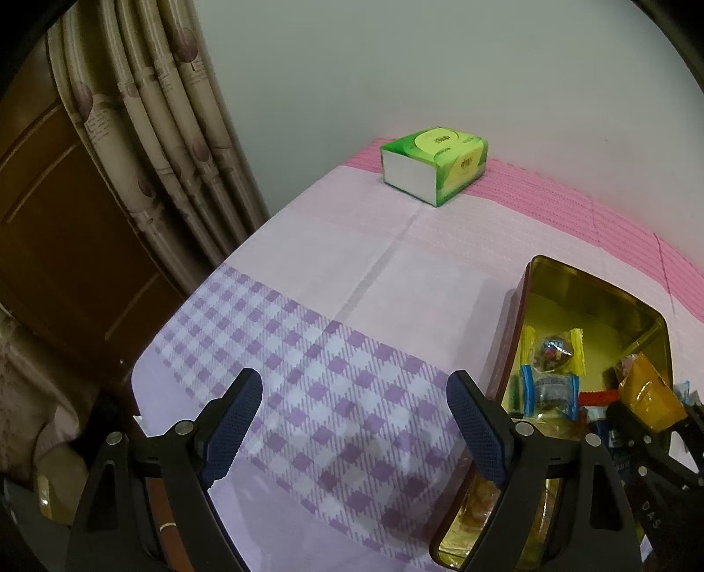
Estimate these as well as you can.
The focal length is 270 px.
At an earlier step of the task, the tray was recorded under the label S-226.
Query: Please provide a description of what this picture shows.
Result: A black gripper with two open jaws is positioned above a table covered with a pink, white and purple checked cloth, on which there are a green box and a gold-coloured tray of wrapped items, with a patterned curtain at the left and another black mechanism at the right edge.
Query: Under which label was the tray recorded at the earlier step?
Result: The tray was recorded under the label S-226.
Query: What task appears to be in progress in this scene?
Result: The task appears to involve handling small wrapped items at a gold-coloured tray.
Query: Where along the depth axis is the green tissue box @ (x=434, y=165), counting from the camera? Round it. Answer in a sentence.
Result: The photo places the green tissue box @ (x=434, y=165) at a depth of 0.27 m.
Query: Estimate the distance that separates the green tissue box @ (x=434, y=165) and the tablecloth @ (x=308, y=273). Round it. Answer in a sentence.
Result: Between the green tissue box @ (x=434, y=165) and the tablecloth @ (x=308, y=273), the distance is 0.19 m.
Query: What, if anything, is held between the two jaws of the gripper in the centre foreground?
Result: Nothing is held between the two jaws of that gripper.
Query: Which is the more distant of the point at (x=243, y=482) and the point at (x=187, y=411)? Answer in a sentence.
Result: Between the point at (x=187, y=411) and the point at (x=243, y=482), the one that lies farther from the camera is the point at (x=187, y=411).
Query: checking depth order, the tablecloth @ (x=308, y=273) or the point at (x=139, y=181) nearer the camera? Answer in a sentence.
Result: Between the tablecloth @ (x=308, y=273) and the point at (x=139, y=181), the one that comes first in depth is the tablecloth @ (x=308, y=273).
